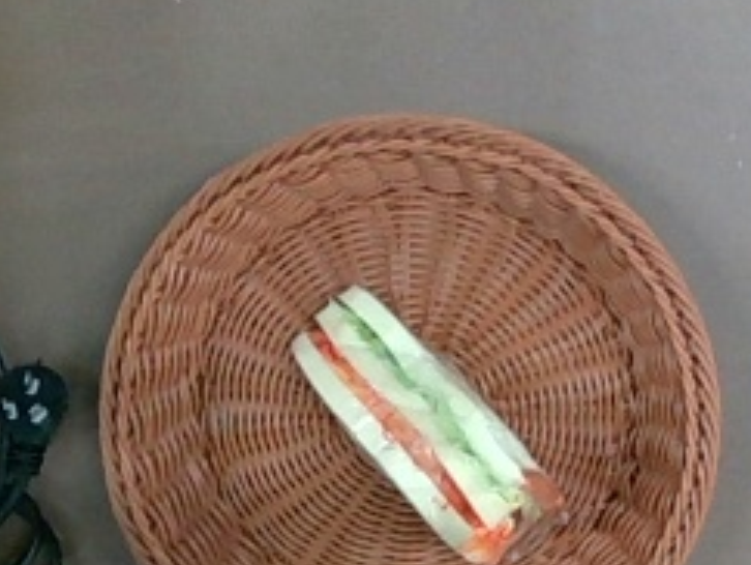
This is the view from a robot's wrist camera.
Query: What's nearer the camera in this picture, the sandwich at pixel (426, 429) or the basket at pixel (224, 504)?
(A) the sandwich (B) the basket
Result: A
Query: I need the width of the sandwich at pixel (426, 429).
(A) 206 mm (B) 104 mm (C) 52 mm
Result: C
